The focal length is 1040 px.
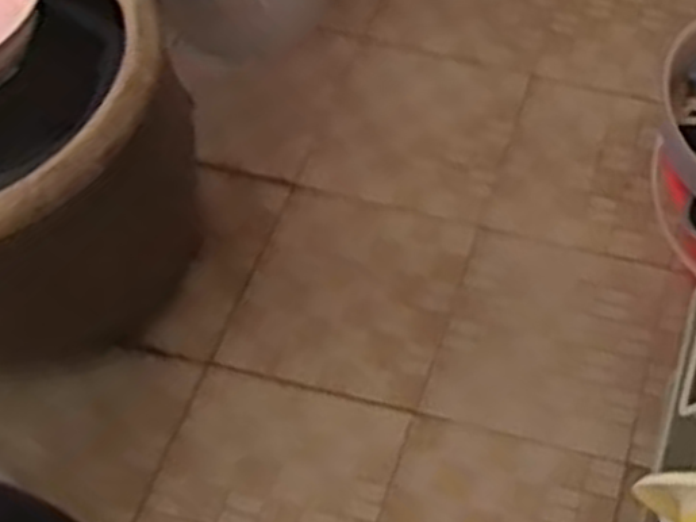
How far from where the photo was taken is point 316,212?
5.658 feet

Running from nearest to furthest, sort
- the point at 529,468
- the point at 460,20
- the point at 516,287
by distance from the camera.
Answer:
the point at 529,468, the point at 516,287, the point at 460,20

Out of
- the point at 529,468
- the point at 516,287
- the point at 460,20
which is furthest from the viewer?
the point at 460,20

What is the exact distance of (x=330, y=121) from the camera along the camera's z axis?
1.793m

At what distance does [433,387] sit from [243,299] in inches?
12.66

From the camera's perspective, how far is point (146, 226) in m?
1.600

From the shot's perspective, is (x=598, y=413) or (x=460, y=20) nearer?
(x=598, y=413)

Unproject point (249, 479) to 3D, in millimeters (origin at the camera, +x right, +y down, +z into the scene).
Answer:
(-117, 288, 1556)

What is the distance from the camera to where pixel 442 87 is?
5.865 ft

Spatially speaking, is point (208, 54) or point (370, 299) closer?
point (370, 299)

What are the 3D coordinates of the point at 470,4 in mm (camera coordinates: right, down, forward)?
(210, -457, 1850)

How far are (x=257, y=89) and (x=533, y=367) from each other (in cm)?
67.5

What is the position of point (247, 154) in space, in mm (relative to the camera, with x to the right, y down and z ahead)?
(-151, -174, 1773)

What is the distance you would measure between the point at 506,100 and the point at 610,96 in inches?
7.02

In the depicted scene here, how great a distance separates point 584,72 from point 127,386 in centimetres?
84.9

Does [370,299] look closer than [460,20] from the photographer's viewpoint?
Yes

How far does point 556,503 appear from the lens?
144.7 cm

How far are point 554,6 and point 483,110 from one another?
26.0cm

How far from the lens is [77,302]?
161.5 centimetres

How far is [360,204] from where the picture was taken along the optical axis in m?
1.729

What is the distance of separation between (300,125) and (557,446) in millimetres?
684

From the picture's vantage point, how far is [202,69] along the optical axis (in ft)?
6.131

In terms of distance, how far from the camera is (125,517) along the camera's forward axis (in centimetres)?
158.5
